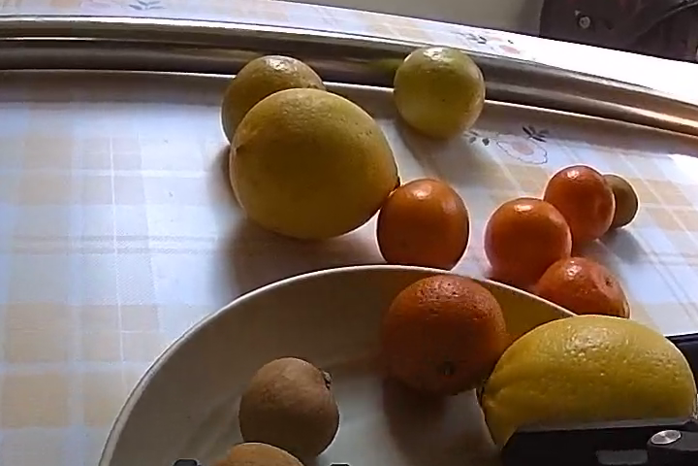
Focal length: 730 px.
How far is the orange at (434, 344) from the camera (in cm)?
22.1
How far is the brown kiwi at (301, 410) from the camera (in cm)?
18.2
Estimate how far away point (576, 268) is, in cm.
24.6
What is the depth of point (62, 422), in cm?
19.9
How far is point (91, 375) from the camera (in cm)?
21.4
